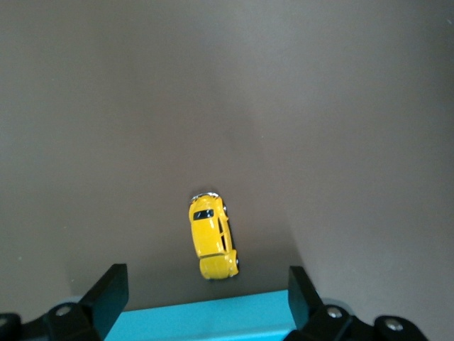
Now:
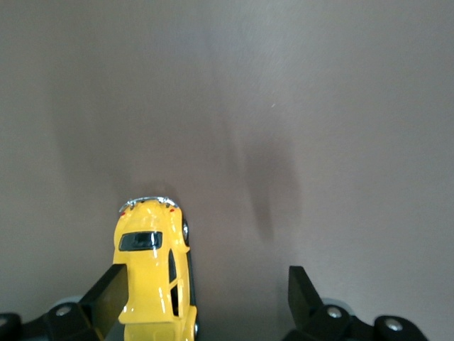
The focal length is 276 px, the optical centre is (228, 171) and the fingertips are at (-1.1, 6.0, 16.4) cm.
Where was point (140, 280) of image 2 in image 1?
[205, 234]
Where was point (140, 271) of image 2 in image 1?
[204, 230]
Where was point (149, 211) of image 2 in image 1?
[205, 200]
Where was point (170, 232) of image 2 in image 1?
[217, 209]
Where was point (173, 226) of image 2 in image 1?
[218, 207]
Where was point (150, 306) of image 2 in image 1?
[211, 247]
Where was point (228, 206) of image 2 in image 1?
[246, 194]
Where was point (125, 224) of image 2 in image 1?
[194, 208]
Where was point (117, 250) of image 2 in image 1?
[192, 220]
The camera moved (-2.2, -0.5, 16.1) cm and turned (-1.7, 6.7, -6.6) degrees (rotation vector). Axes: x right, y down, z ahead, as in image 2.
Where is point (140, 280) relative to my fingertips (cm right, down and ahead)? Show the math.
Match in image 1: (205, 234)
Lens distortion: small
Without the rotation = (205, 234) rotated by (1.7, -6.7, 6.6) degrees = (166, 222)
Disparity in y = 222 − 280 = -58 px
Pixels from centre = 222 − 171 = 51 px
Depth = (focal length × move down − pixels from centre × move ahead) / disparity = (276 × (-0.5) − 51 × 16.1) / (-58) = (-138 − 821.1) / (-58) = -959.1 / (-58) = 16.5 cm
Right of the camera = (x − centre x) × depth / focal length = (140 − 228) × 16.5 / 276 = -5.3 cm
Down from the camera = (y − centre y) × depth / focal length = (280 − 171) × 16.5 / 276 = 6.5 cm
Offset = (right, down, depth) − fingertips = (-5.3, 6.5, 16.5) − (-1.1, 6.0, 16.4) = (-4.2, 0.5, 0.1) cm
Between the fingers? maybe
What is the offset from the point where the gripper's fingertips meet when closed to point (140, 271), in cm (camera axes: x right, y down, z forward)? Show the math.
Match in image 1: (204, 230)
Lens distortion: small
Without the rotation = (204, 230) rotated by (1.7, -6.7, 6.6) degrees = (165, 217)
Disparity in y = 217 − 271 = -54 px
Pixels from centre = 217 − 171 = 46 px
Depth = (focal length × move down − pixels from centre × move ahead) / disparity = (276 × (-0.5) − 46 × 16.1) / (-54) = (-138 − 740.6) / (-54) = -878.6 / (-54) = 16.3 cm
Right of the camera = (x − centre x) × depth / focal length = (140 − 228) × 16.3 / 276 = -5.2 cm
Down from the camera = (y − centre y) × depth / focal length = (271 − 171) × 16.3 / 276 = 5.9 cm
Offset = (right, down, depth) − fingertips = (-5.2, 5.9, 16.3) − (-1.1, 6.0, 16.4) = (-4.1, -0.1, -0.1) cm
Between the fingers? maybe
